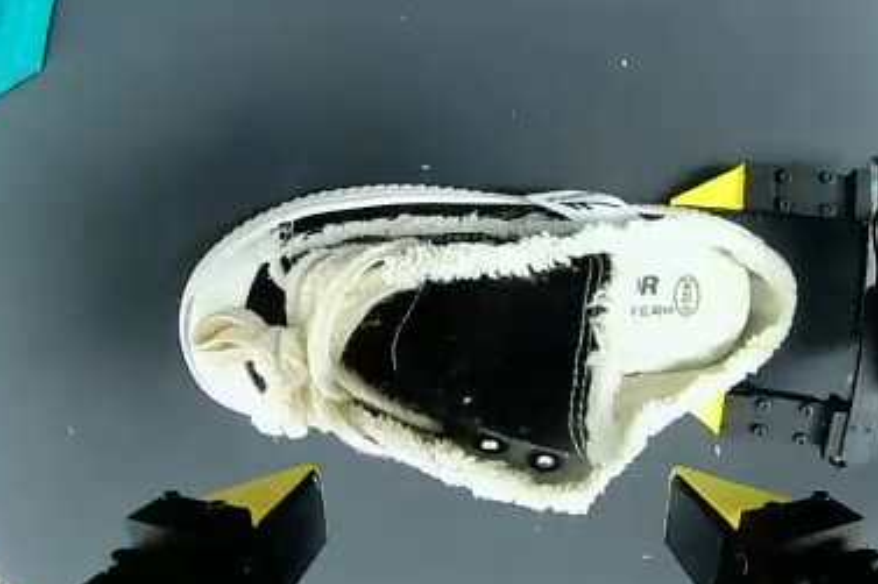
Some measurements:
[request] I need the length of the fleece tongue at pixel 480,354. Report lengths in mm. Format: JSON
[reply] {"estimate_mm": 69}
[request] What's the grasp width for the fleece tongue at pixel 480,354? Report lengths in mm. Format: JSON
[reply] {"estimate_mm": 46}
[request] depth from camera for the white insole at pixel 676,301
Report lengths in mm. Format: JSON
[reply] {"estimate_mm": 198}
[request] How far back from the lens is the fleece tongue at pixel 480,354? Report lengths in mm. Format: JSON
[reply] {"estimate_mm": 135}
